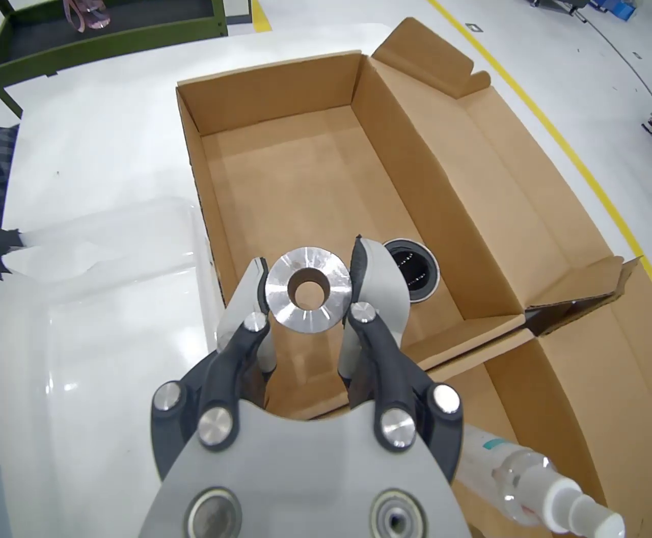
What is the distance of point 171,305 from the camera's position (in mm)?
234

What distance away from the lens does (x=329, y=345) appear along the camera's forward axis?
0.749 ft

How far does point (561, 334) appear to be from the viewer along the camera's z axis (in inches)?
7.49

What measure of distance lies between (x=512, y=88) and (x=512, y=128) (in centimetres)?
167.6

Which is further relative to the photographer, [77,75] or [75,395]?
[77,75]

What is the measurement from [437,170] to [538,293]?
0.140 metres

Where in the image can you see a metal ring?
(309,289)

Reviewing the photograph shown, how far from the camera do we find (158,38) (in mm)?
611

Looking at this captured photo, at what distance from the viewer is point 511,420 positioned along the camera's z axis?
21.2 cm

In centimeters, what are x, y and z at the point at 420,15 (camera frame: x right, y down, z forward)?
(77.3, -179.0, 163.7)

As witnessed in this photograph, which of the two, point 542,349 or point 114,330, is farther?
point 114,330

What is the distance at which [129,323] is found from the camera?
226 millimetres

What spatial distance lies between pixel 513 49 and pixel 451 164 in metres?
2.439

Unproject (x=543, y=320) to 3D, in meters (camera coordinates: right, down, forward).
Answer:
(0.174, 0.046, 0.175)

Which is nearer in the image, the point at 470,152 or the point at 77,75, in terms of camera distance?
the point at 470,152

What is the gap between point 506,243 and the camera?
0.695 feet

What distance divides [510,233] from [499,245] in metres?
0.034

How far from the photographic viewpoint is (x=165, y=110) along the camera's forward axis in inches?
12.43

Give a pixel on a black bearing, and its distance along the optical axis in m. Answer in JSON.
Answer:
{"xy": [412, 275], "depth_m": 0.201}
